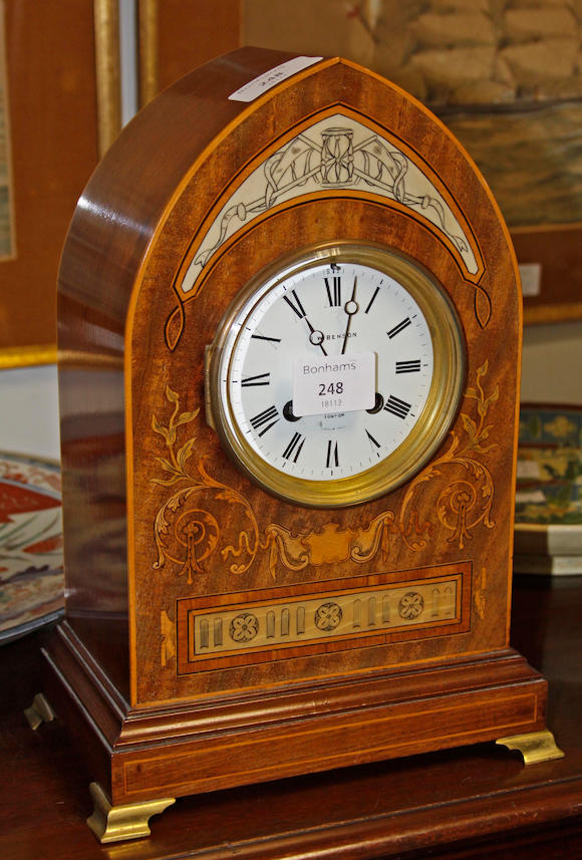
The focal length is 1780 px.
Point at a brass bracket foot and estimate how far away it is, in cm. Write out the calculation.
Pixel: (121, 816)
Edges: (87, 818), (175, 802)
Size in the image = √((175 − 87)² + (818 − 802)²) = 89 px
Real size ≈ 3.9 cm
Distance from the camera = focal length × real size / size in the image = 1780 × 3.9 / 89 = 78.0 cm
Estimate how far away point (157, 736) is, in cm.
78.6
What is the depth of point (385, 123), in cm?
77.1
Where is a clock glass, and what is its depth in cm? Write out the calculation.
Pixel: (335, 373)
Edges: (259, 482), (413, 263)
Size in the image = √((413 − 259)² + (482 − 263)²) = 268 px
Real size ≈ 11.8 cm
Distance from the camera = focal length × real size / size in the image = 1780 × 11.8 / 268 = 78.4 cm
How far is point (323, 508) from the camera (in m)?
0.799
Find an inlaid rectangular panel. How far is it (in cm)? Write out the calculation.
Pixel: (320, 617)
Edges: (178, 637), (467, 591)
Size in the image = √((467 − 178)² + (637 − 591)²) = 293 px
Real size ≈ 13.4 cm
Distance from the camera = focal length × real size / size in the image = 1780 × 13.4 / 293 = 81.4 cm
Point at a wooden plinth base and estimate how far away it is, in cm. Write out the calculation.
Pixel: (285, 724)
Edges: (76, 736), (542, 703)
Size in the image = √((542 − 76)² + (736 − 703)²) = 467 px
Real size ≈ 21.4 cm
Distance from the camera = focal length × real size / size in the image = 1780 × 21.4 / 467 = 81.6 cm
